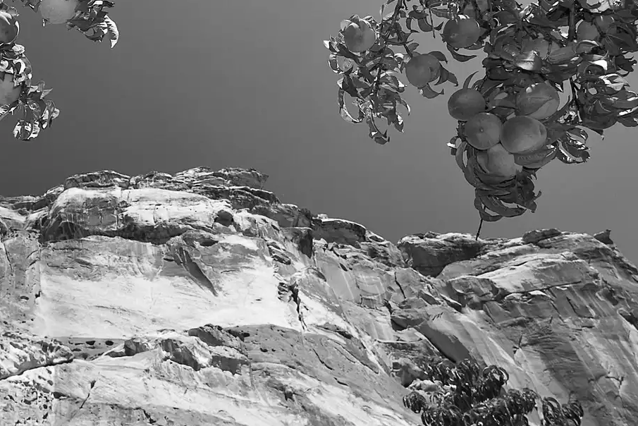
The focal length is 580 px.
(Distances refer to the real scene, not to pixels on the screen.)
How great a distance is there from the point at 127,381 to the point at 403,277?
2084 centimetres

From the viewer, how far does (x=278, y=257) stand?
34.9 metres

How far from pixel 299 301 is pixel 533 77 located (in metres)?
30.4

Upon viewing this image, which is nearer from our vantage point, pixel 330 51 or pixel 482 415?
pixel 330 51

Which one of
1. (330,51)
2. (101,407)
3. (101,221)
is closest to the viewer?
(330,51)

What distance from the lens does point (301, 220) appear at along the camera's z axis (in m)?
40.3

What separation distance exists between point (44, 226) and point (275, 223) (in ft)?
47.7

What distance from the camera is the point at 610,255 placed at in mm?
41323

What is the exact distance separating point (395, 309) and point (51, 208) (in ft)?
68.4

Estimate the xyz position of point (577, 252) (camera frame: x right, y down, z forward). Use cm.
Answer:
(1516, 196, 4105)

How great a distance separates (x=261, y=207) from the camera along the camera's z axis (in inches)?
1550

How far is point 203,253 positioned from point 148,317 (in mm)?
5750

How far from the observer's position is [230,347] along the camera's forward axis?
84.6 feet

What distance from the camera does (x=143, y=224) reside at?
3307cm

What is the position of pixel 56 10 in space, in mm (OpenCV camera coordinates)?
(-886, -678, 1767)

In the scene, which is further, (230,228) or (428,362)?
(230,228)

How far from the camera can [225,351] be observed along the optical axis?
83.1 ft

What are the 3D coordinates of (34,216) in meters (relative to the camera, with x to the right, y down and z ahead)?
(-16.78, 0.40, 32.22)

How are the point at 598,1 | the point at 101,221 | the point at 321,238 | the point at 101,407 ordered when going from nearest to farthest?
1. the point at 598,1
2. the point at 101,407
3. the point at 101,221
4. the point at 321,238

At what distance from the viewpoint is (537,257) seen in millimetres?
40933

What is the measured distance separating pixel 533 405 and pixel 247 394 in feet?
52.2

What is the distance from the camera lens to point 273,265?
33.9 metres

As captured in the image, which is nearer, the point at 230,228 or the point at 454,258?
the point at 230,228
